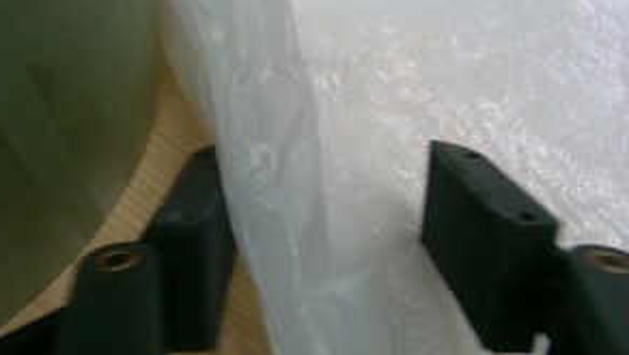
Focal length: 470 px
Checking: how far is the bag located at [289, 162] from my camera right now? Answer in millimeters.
100 millimeters

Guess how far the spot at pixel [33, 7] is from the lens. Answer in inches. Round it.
3 inches

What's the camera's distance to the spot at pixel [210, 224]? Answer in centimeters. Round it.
7 centimeters

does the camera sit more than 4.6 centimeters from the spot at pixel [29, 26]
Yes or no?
Yes

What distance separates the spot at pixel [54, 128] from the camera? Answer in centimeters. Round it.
8 centimeters

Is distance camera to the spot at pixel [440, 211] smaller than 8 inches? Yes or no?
Yes

